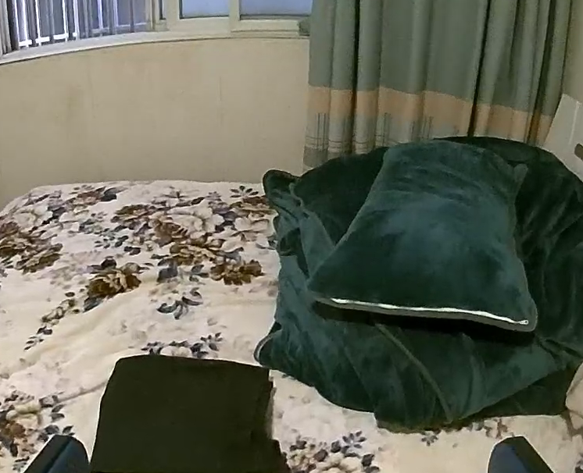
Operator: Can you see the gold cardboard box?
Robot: no
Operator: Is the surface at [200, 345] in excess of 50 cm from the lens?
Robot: yes
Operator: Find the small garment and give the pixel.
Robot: [187, 421]
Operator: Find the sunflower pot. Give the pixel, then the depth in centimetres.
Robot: I can't answer that: there isn't a sunflower pot in the photo.
